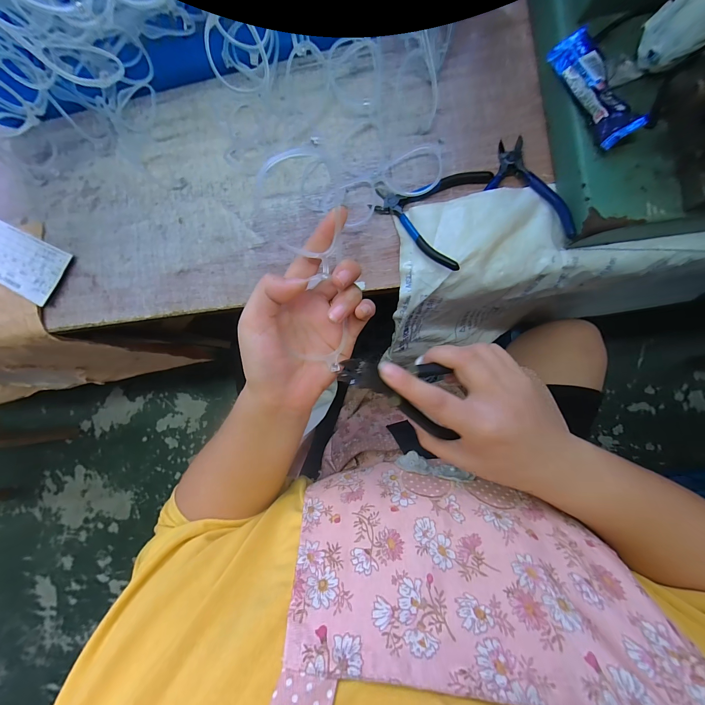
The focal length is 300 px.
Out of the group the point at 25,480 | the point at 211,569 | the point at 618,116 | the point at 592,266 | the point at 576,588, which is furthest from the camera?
the point at 25,480

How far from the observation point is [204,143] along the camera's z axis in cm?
37.2

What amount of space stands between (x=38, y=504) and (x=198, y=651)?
160.2 cm

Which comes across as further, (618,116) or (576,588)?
(618,116)

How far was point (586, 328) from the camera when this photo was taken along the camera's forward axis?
1.664 feet

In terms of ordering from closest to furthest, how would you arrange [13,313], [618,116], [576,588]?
1. [576,588]
2. [618,116]
3. [13,313]

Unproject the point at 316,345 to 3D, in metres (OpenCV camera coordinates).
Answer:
(-0.027, -0.005, 0.226)

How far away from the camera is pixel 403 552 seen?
20.0cm

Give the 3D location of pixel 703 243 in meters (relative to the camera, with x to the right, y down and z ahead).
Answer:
(0.341, -0.106, 0.292)

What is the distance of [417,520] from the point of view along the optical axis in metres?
0.219

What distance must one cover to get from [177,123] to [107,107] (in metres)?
0.086

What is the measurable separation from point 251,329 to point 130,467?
130.8 cm

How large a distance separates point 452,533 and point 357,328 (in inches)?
6.43

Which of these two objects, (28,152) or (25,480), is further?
(25,480)

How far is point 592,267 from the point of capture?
12.05 inches

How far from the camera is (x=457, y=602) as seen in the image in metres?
0.183

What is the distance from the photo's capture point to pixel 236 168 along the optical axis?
0.360 meters

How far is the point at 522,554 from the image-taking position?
0.194 m

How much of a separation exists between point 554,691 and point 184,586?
0.218 m

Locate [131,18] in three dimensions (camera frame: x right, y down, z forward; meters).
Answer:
(-0.225, -0.341, 0.306)

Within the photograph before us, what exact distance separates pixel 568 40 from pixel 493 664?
0.480 metres

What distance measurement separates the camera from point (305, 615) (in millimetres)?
170
